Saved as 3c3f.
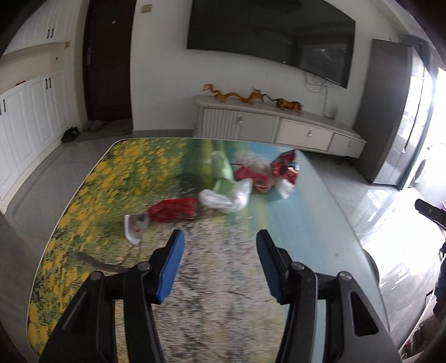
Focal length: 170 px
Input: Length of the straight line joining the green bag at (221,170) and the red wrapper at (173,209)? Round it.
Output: ~10 cm
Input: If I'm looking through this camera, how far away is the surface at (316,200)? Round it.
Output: ~33 cm
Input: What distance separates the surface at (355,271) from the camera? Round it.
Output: ~20 cm
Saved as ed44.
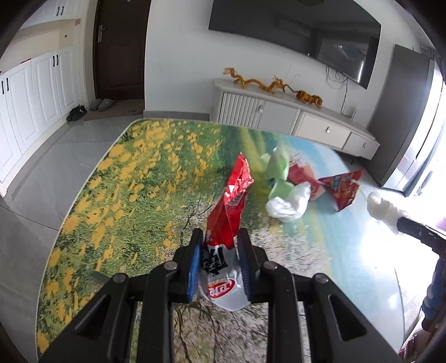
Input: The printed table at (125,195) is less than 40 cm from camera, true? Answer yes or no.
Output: yes
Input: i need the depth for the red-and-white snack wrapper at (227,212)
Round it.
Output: ~10 cm
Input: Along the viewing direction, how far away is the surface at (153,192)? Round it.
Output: ~23 cm
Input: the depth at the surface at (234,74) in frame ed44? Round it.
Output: ~102 cm
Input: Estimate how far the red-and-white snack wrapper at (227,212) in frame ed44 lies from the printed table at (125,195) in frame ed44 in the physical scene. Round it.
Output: ~19 cm
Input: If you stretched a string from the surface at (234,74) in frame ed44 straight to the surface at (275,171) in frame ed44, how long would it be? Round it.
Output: ~111 cm
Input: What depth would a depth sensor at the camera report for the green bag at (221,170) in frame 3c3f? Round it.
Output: ~29 cm
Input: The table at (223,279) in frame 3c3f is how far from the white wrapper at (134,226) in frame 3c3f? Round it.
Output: ~15 cm
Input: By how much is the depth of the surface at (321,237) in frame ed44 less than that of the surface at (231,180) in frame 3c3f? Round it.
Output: 9 cm
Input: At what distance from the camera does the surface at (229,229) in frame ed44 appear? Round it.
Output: ~10 cm
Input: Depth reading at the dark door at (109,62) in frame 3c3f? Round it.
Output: ~129 cm
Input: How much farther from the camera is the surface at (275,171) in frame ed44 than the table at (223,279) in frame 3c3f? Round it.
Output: 4 cm
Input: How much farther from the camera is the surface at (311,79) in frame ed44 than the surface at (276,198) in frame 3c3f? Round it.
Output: 80 cm
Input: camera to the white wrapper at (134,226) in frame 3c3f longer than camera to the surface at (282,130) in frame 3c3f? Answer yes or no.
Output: no
